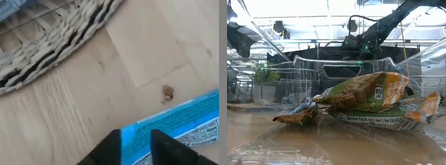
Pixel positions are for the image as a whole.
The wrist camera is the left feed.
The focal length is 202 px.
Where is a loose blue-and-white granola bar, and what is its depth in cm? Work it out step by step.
Position in the image: (209, 124)
Edges: (195, 99), (211, 143)
Span in pixels = √((211 − 195)² + (143 − 99)²) = 47 px
Physical span ≈ 2.9 cm
Depth = focal length × physical span / span in pixels = 202 × 2.9 / 47 = 12.5 cm
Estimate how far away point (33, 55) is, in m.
0.15
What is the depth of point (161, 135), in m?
0.10
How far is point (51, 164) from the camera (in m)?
0.14
